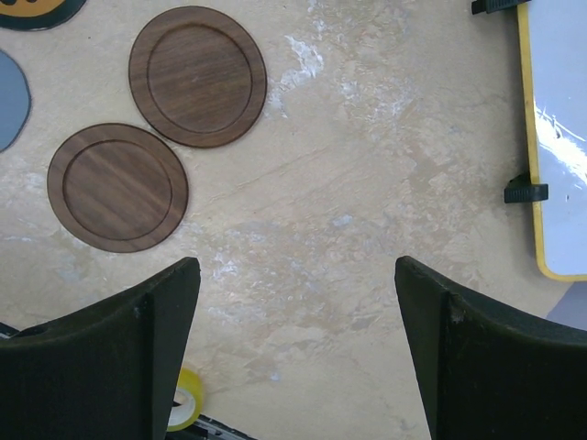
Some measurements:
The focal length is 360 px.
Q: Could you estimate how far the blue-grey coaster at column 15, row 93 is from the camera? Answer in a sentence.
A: The distance between the camera and the blue-grey coaster at column 15, row 93 comes out to 8.8 inches.
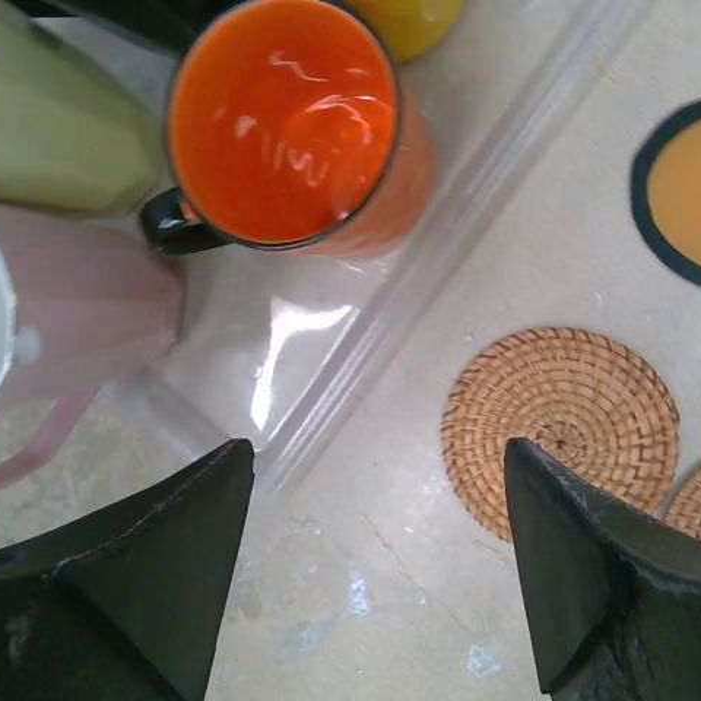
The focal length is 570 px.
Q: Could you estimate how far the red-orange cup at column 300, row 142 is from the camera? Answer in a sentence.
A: The distance between the camera and the red-orange cup at column 300, row 142 comes out to 10.2 inches.
